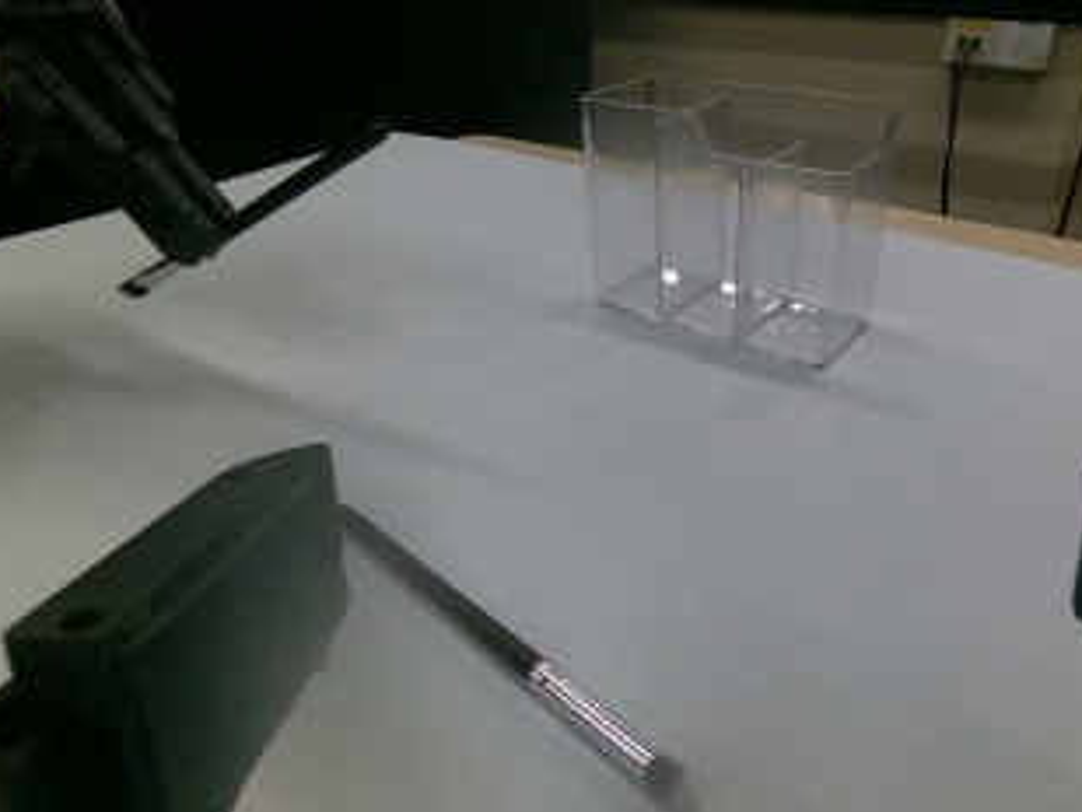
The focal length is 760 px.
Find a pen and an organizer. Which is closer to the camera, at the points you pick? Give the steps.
Pen: at (649, 764), depth ≈ 17.8 cm
Organizer: at (737, 169), depth ≈ 30.3 cm
Compare the depths: 17.8 < 30.3
Closer to the camera: pen
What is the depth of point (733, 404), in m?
0.31
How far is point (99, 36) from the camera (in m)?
0.29
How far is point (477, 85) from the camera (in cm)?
119.8
